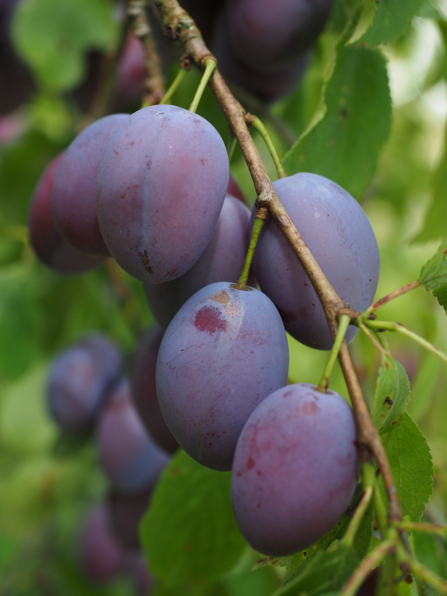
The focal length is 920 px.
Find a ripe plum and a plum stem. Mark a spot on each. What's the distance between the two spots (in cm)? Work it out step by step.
Ripe plum: pixel (218, 367), depth ≈ 21.4 cm
Plum stem: pixel (252, 246), depth ≈ 22.8 cm
Gap across the image ≈ 3.0 cm
Depth gap = 22.8 - 21.4 = 1.4 cm
Total distance = √(gap across the image² + depth gap²) = √(3.0² + 1.4²) = 3.3 cm
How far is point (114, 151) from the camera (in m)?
0.222
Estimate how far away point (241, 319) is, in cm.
21.8
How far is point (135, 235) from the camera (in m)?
0.222
